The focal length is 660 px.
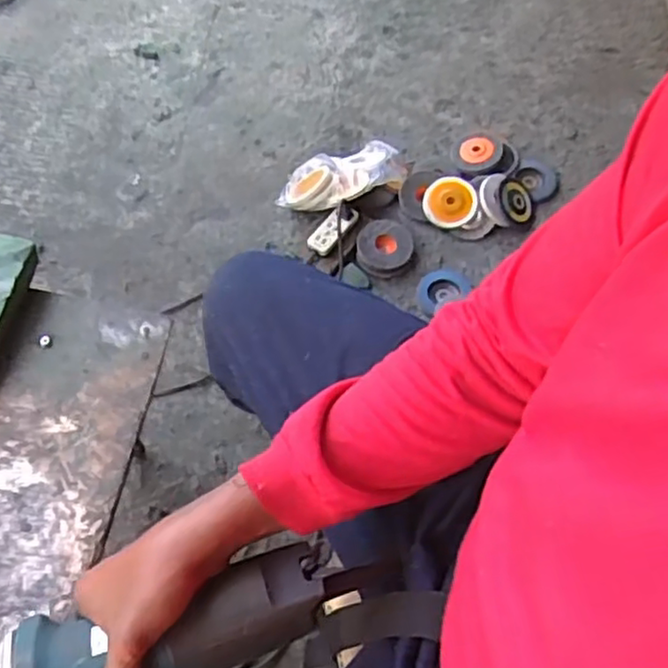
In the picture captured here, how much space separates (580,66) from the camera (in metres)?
1.461

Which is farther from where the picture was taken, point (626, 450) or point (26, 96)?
point (26, 96)

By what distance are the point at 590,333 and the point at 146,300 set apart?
946 millimetres

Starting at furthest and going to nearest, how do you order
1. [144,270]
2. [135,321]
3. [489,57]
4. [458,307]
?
1. [489,57]
2. [144,270]
3. [135,321]
4. [458,307]

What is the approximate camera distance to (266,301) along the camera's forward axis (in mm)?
586

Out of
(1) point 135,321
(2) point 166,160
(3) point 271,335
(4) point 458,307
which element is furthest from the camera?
(2) point 166,160

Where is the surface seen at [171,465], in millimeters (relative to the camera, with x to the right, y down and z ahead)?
(-253, 203, 1017)

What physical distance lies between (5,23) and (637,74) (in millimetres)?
1376

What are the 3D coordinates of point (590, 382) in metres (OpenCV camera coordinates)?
(0.115, 0.022, 0.303)

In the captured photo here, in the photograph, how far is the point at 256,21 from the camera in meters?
1.473

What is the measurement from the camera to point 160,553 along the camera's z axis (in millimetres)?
397

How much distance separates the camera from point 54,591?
0.545 m

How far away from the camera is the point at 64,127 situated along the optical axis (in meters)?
1.301

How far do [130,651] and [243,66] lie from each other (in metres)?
1.293

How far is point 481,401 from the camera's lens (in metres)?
0.433

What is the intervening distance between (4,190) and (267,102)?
21.68 inches

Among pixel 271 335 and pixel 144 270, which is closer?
pixel 271 335

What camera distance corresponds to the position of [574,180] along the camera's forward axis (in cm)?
129.4

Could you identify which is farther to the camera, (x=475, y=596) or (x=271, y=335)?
(x=271, y=335)

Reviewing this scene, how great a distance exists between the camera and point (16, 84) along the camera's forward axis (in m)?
1.340

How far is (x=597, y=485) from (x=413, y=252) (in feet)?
3.126

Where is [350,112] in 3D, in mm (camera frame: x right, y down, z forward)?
(33, -463, 1380)

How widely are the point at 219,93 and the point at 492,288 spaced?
1.115 meters
